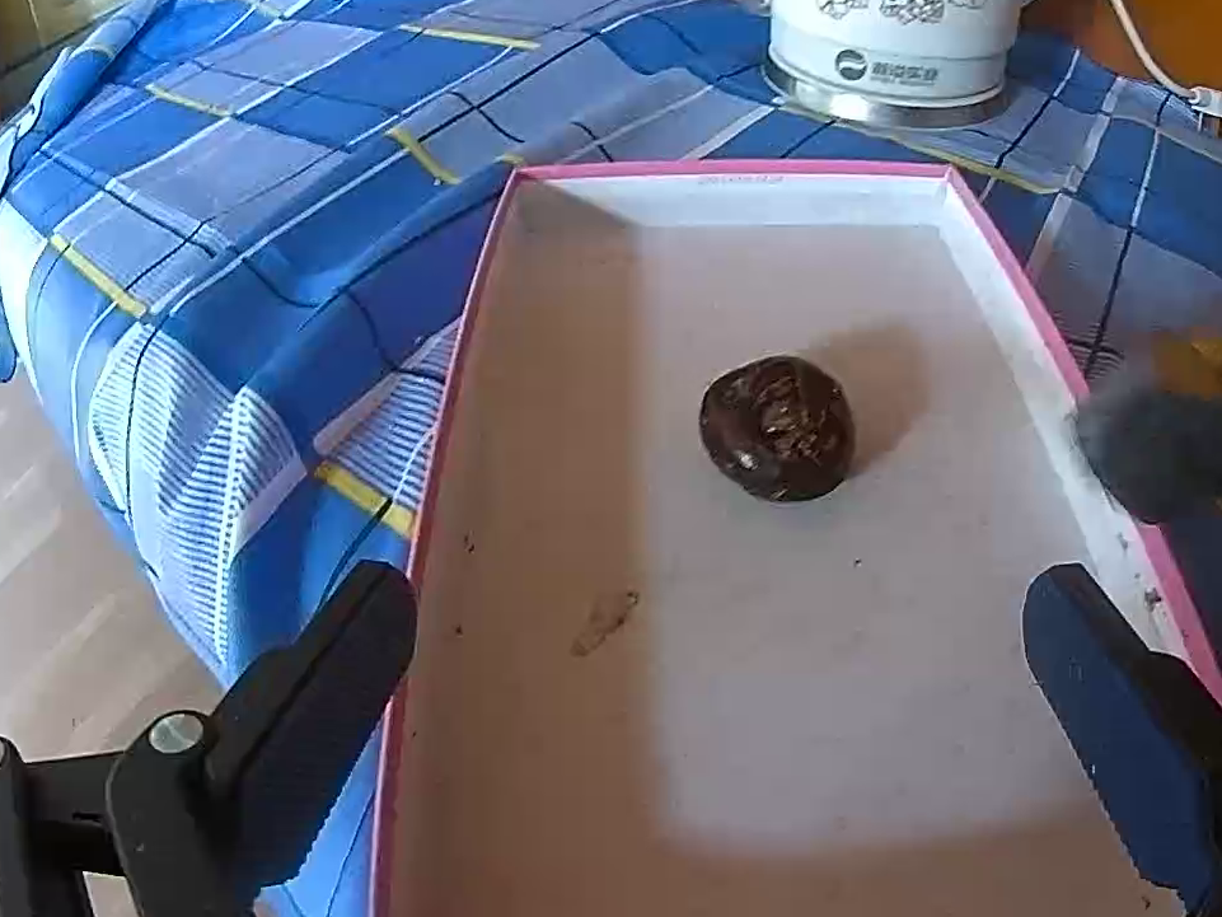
Toward the dark brown fruit at pixel [776, 419], does the tray at pixel [783, 820] need to move up or down in the image?
a. up
b. down
-> a. up
Is the dark brown fruit at pixel [776, 419] too wide for a parallel gripper with a 3cm stroke?
a. Yes
b. No
-> a. Yes
